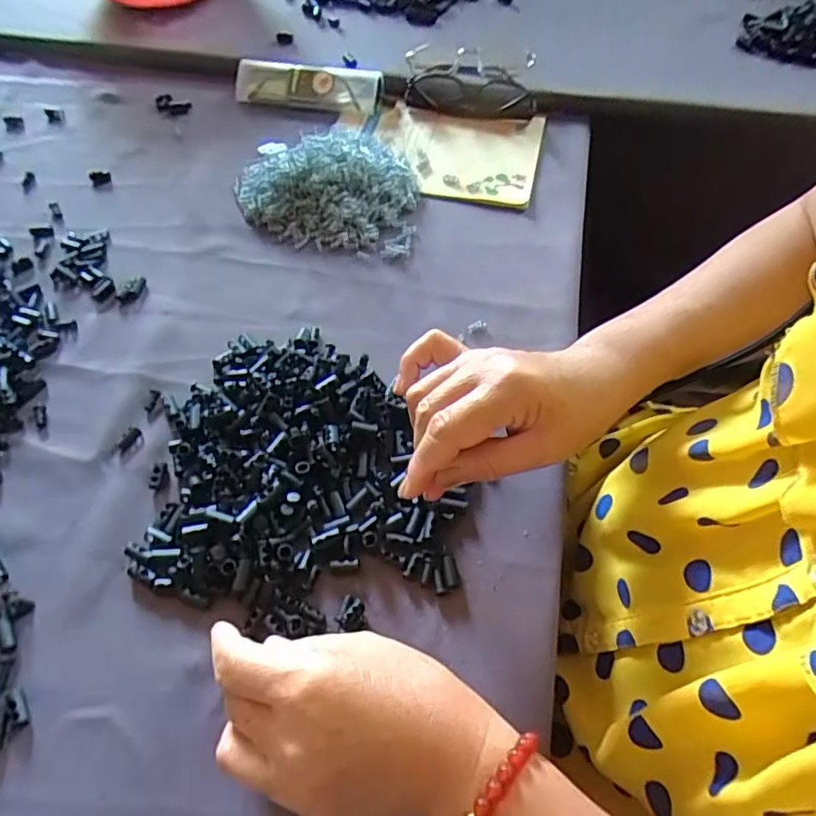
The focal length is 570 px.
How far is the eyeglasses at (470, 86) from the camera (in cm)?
58.9
